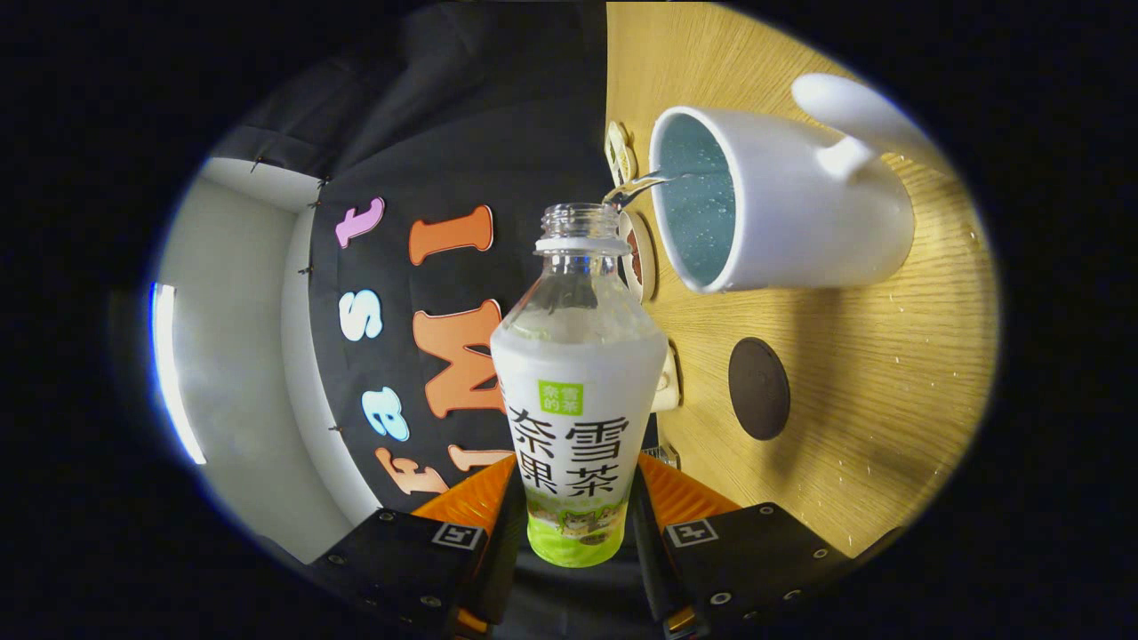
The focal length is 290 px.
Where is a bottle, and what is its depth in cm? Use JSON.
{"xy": [579, 345], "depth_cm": 7.8}
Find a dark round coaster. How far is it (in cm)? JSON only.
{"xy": [757, 374], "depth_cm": 20.0}
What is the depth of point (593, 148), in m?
0.70
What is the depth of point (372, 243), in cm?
79.3
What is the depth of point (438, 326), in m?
0.76
